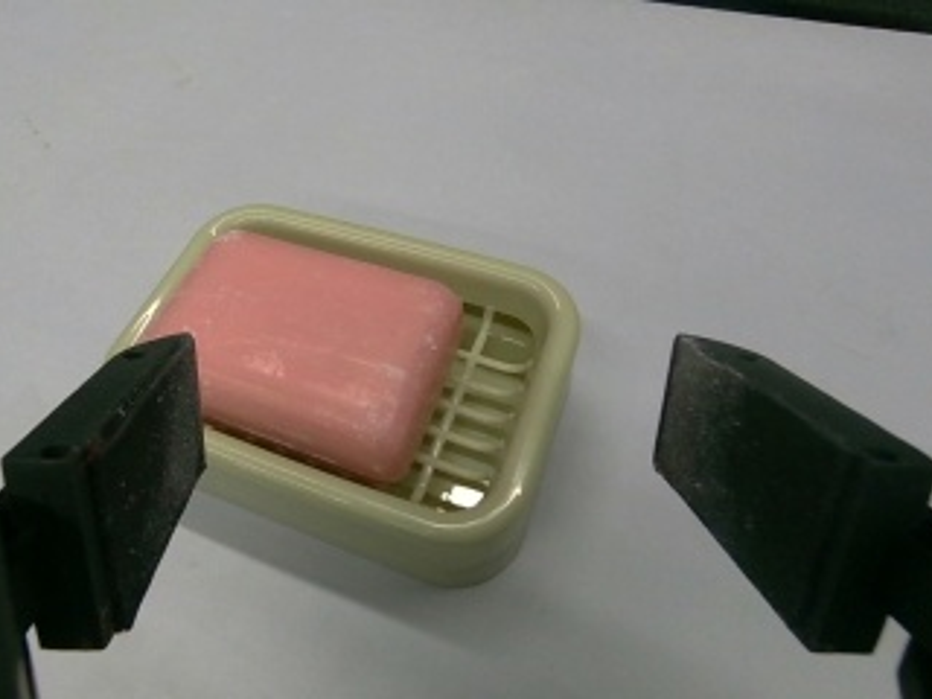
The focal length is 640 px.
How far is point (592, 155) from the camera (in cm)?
25.1
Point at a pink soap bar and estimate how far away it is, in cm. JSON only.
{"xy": [324, 330], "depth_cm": 16.1}
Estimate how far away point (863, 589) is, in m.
0.069
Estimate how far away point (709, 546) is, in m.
0.166
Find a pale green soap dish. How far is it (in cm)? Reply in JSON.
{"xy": [435, 525], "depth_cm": 14.4}
